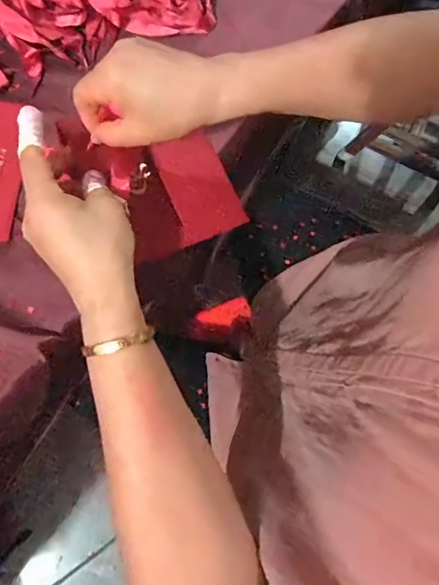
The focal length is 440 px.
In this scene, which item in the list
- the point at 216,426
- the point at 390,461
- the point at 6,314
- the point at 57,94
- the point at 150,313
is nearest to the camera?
the point at 390,461

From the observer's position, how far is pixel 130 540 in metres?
0.267

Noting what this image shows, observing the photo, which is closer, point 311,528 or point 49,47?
point 311,528

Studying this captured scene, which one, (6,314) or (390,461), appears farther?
(6,314)

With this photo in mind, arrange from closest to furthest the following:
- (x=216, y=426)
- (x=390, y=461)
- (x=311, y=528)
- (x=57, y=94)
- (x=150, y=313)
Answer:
(x=390, y=461) → (x=311, y=528) → (x=57, y=94) → (x=216, y=426) → (x=150, y=313)

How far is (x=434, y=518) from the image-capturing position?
22.2 centimetres

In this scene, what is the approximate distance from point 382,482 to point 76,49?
1.472ft

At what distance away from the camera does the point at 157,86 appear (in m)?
0.275

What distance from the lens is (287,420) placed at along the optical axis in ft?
1.286

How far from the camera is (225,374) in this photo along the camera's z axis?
543 millimetres

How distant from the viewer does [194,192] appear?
389 millimetres

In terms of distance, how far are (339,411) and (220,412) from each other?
0.218 meters

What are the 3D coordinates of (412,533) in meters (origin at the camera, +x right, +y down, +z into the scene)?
(0.081, 0.098, 0.227)

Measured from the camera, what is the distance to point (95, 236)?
10.92 inches

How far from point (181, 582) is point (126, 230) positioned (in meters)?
0.196

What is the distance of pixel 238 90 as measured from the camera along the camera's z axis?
0.287m

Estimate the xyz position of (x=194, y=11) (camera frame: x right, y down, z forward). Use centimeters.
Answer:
(-2.8, -30.7, 41.8)

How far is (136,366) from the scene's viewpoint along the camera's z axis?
285 mm

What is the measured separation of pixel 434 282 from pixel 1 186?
35.7 cm

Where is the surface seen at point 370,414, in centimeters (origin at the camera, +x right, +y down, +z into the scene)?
(8.3, 6.3, 27.7)

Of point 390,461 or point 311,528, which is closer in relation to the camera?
point 390,461

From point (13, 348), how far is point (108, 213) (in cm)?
15.0

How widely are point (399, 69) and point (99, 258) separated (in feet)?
0.830
